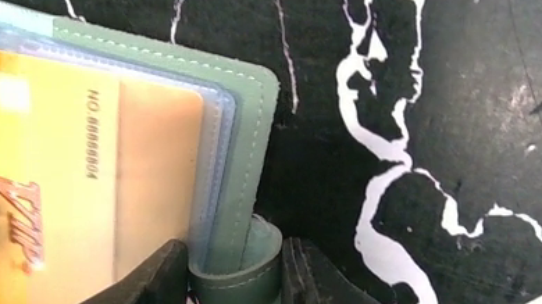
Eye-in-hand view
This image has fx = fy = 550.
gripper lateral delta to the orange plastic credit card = left by 4.5 centimetres
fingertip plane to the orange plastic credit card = 1.4 centimetres
